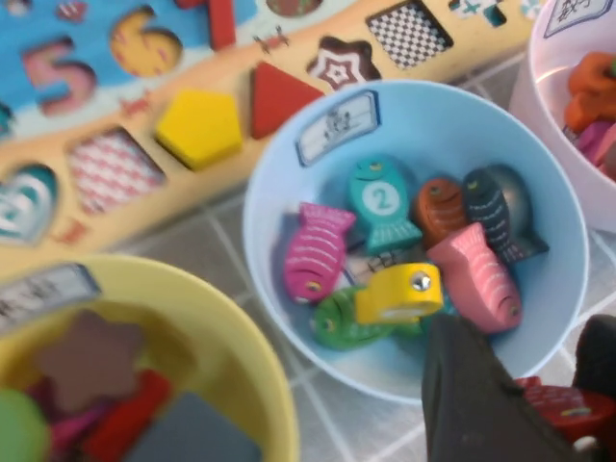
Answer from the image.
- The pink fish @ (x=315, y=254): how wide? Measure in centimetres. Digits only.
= 2.2
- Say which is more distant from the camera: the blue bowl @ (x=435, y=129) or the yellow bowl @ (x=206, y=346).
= blue bowl
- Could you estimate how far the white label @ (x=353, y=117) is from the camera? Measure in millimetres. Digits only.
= 232
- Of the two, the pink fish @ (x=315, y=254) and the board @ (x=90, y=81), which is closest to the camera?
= pink fish
